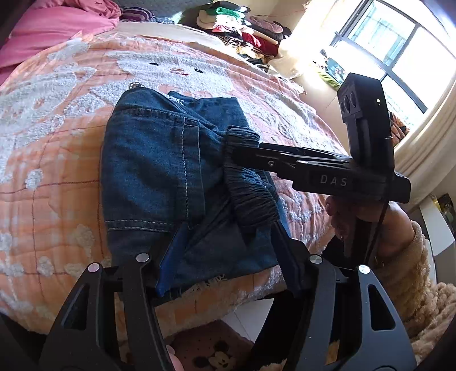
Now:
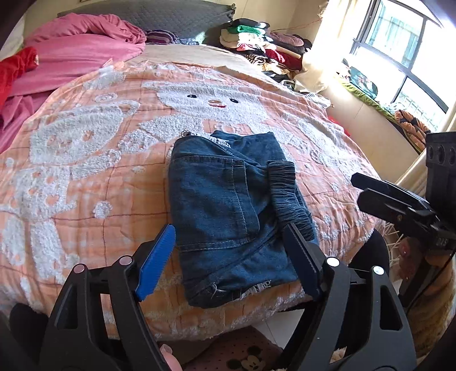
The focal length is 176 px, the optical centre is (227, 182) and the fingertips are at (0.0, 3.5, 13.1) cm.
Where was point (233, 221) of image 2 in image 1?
[173, 197]
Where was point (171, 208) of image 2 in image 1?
[101, 173]
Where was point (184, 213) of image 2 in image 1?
[113, 178]
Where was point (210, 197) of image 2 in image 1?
[149, 161]
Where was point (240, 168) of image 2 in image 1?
[193, 129]
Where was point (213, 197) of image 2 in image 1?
[153, 161]
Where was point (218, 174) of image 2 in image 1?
[165, 133]
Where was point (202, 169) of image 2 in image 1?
[146, 124]
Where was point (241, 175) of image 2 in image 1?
[193, 137]
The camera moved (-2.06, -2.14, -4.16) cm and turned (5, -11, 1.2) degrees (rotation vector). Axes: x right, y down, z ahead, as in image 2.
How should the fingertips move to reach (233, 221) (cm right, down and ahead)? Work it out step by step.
Match in image 1: (173, 197)
Lens distortion: too large to triangulate
Estimated depth ~ 15.9 cm
Right of the camera = (x - centre x) * depth / focal length = (233 - 227) * 15.9 / 176 = 0.5 cm
Down from the camera = (y - centre y) * depth / focal length = (221 - 182) * 15.9 / 176 = 3.5 cm
Offset = (right, down, depth) - fingertips = (0.5, 3.5, 15.9) - (0.0, 3.5, 13.1) = (0.5, 0.0, 2.8) cm
Between the fingers? no
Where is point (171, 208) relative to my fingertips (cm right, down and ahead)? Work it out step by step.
Match in image 1: (101, 173)
Lens distortion: too large to triangulate
Estimated depth ~ 16.7 cm
Right of the camera ~ -5.5 cm
Down from the camera ~ 2.6 cm
Offset = (right, down, depth) - fingertips = (-5.5, 2.6, 16.7) - (0.0, 3.5, 13.1) = (-5.5, -0.9, 3.6) cm
Between the fingers? no
